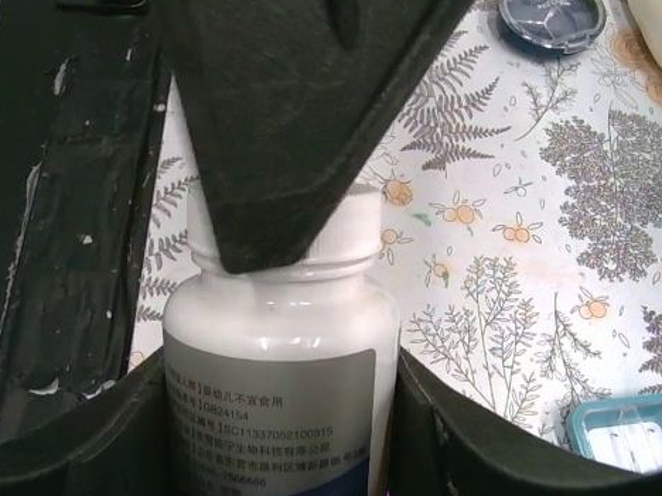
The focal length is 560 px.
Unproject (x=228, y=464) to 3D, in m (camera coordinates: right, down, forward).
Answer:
(-0.019, 0.041, 0.101)

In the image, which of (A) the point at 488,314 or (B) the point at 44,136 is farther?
(B) the point at 44,136

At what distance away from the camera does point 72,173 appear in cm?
35.1

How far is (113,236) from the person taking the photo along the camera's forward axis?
33.5cm

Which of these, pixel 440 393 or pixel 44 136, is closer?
pixel 440 393

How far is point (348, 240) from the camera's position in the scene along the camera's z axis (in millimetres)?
101

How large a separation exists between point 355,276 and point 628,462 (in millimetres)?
263

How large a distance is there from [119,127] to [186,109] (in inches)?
12.86

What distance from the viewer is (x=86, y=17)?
41.0 cm

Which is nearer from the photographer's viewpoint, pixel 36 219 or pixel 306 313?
pixel 306 313

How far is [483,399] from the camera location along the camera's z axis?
305 mm

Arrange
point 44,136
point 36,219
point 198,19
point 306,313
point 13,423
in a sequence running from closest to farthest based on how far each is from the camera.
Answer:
point 198,19 < point 306,313 < point 13,423 < point 36,219 < point 44,136

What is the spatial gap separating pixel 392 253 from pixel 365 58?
27.0 cm

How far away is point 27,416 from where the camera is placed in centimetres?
28.4

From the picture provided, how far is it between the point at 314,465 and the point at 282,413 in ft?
0.042

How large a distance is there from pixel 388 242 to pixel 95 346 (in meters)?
0.183

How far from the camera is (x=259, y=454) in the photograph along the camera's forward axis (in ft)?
0.324

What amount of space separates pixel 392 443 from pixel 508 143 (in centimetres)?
29.8

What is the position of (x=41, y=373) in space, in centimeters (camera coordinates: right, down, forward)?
(-16.2, 7.0, 29.4)

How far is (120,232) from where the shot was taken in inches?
13.23

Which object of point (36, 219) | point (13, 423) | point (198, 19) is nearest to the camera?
point (198, 19)

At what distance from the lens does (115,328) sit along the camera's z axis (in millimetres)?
310

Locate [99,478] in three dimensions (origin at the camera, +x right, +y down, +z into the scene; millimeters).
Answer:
(-33, 33, 75)
